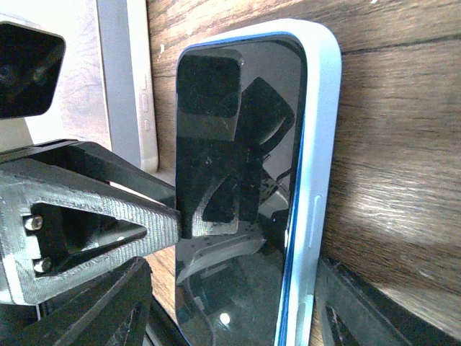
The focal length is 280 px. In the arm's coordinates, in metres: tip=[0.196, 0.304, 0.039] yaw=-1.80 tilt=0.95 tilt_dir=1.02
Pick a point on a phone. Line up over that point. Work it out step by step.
Phone: at (256, 119)
Spot straight below the gripper: (252, 267)
Gap right in the picture ≈ 0.001 m
Gap up in the picture ≈ 0.052 m
Picture right, in the arm's axes = (cos(yaw), sin(yaw)) = (cos(-1.80), sin(-1.80)) = (-0.227, -0.974)
Picture up, in the arm's axes = (-sin(yaw), cos(yaw)) = (0.974, -0.227)
Move = gap right · picture right + gap up · picture up = 0.001 · (-0.227, -0.974) + 0.052 · (0.974, -0.227) = (0.050, -0.013) m
Goal = tip + move = (0.196, 0.304) + (0.050, -0.013) = (0.246, 0.291) m
Length of the move = √(0.050² + (-0.013)²) = 0.052 m
Lined up before moving (within 0.02 m)? 0.052 ≥ 0.02, so no
